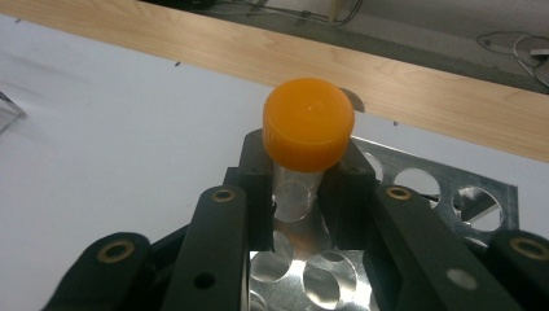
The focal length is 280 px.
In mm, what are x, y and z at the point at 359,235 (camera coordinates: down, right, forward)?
(24, 26, 85)

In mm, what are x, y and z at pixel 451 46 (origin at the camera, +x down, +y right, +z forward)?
(-525, 847, 1328)

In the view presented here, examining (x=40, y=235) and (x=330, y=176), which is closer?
(x=330, y=176)

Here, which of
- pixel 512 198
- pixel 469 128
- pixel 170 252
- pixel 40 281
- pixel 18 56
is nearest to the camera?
pixel 170 252

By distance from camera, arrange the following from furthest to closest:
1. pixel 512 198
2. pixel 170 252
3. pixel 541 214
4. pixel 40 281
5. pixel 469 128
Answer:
pixel 469 128 → pixel 541 214 → pixel 40 281 → pixel 512 198 → pixel 170 252

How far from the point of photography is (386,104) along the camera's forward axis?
26.2 centimetres

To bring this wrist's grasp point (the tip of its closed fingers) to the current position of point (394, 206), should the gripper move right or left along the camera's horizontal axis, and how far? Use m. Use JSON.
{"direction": "right", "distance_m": 0.021}

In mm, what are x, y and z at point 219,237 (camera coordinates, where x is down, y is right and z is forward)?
(18, -12, 61)

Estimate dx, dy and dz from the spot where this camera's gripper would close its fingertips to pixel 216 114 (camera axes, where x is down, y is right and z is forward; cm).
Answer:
(-4.3, -5.6, 12.0)

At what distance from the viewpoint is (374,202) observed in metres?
0.076

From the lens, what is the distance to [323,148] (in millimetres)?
71

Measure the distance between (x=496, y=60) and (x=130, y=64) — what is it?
1575 millimetres

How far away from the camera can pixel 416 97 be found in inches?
10.49

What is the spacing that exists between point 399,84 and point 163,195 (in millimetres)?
237

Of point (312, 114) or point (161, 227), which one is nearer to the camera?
point (312, 114)

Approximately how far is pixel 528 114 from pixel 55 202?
1.296 feet

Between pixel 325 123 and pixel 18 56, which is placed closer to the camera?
pixel 325 123

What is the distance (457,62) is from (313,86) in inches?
59.07

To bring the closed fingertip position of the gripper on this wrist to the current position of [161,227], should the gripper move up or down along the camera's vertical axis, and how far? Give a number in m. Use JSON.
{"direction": "down", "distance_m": 0.038}

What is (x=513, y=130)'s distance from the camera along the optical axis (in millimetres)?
245

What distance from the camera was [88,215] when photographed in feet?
0.615

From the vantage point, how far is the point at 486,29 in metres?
1.397

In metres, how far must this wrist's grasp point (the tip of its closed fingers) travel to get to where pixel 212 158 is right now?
0.112

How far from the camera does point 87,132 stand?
22.3 cm

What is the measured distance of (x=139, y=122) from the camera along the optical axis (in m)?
0.228

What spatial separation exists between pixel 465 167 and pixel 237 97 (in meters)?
0.186

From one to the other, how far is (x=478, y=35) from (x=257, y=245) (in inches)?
69.02
